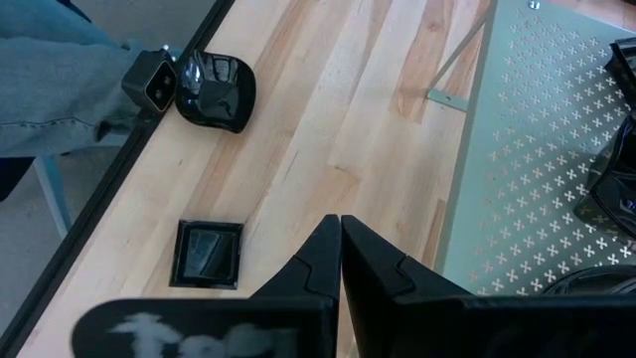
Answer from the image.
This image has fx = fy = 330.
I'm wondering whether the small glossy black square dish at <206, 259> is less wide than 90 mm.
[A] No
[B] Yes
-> [B]
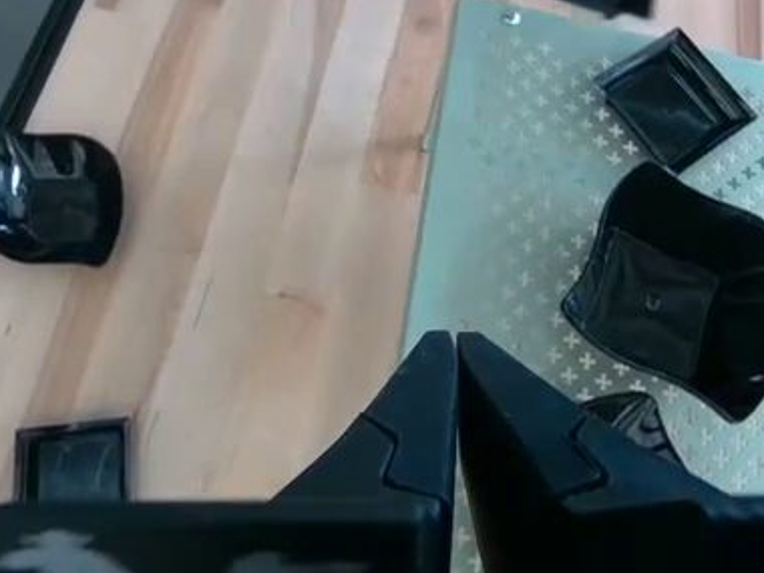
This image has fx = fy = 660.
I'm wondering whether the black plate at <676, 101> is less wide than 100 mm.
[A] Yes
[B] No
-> [A]
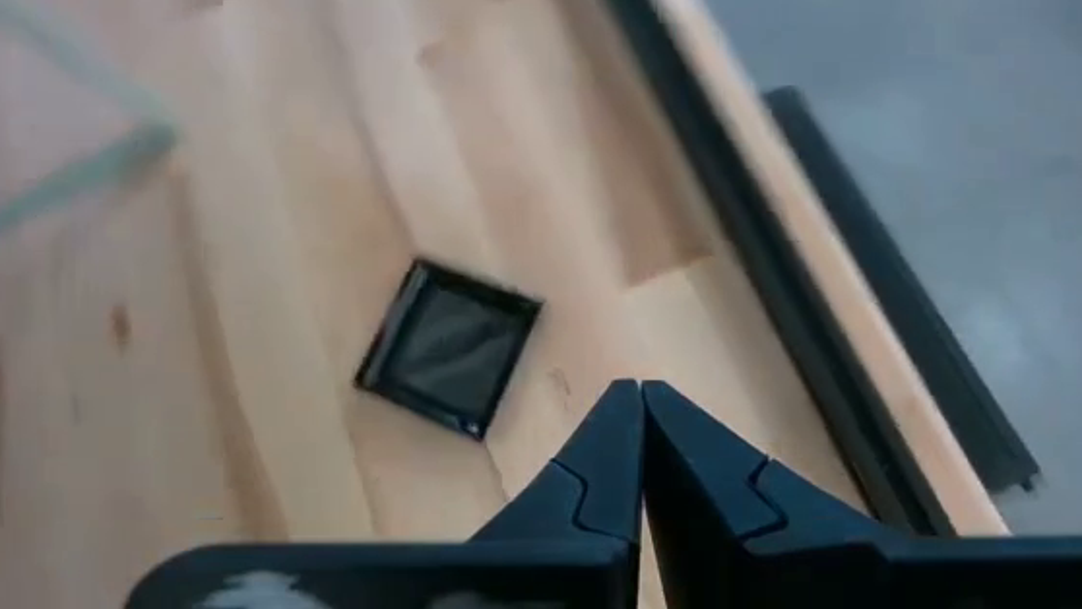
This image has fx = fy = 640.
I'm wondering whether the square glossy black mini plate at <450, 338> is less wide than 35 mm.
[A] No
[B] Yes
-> [A]
